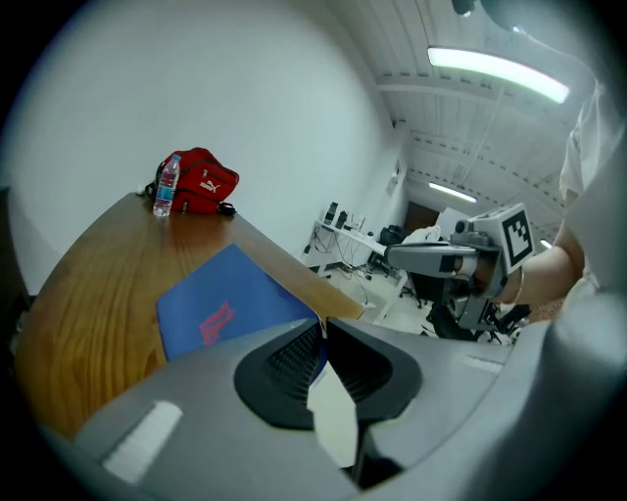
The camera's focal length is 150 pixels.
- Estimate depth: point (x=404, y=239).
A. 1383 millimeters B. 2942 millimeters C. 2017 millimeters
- B.
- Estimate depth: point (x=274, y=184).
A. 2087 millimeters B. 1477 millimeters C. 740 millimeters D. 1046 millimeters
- D.
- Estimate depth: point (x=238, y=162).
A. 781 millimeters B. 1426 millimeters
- A.
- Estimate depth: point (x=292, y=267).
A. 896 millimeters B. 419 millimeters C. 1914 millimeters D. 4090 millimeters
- B.
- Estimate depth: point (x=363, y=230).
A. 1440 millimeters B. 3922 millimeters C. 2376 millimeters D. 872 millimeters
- C.
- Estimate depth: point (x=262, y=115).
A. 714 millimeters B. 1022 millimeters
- A.
